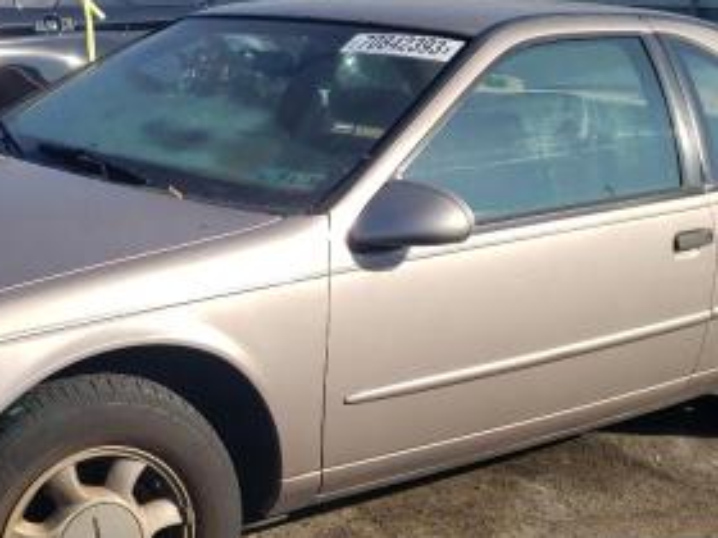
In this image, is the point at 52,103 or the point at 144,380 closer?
the point at 144,380

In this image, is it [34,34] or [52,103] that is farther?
[34,34]

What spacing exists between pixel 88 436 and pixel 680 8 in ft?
47.1

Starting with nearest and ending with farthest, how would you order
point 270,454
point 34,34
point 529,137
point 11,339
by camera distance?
point 11,339 → point 270,454 → point 529,137 → point 34,34

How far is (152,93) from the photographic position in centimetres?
384

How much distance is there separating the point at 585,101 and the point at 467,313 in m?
0.88

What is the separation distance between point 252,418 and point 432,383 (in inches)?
21.6

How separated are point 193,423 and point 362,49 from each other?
51.6 inches

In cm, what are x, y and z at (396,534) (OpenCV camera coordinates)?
(11, 77, 380)

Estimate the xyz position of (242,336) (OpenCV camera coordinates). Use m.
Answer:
(-0.27, 0.15, 2.95)

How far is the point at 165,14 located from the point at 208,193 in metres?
3.73

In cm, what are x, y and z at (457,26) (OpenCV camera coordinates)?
(27, -68, 376)

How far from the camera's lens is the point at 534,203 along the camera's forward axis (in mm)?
3667

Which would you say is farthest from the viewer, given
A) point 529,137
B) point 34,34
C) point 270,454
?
point 34,34

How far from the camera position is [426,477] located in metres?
3.89

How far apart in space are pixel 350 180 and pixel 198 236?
17.9 inches

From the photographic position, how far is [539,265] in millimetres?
3613

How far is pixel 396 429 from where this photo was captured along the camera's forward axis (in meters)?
3.37

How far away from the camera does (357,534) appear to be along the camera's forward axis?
3.78m

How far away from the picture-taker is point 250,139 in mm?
3480

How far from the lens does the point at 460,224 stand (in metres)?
3.14

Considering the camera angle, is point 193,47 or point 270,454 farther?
point 193,47

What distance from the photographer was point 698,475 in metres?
4.50
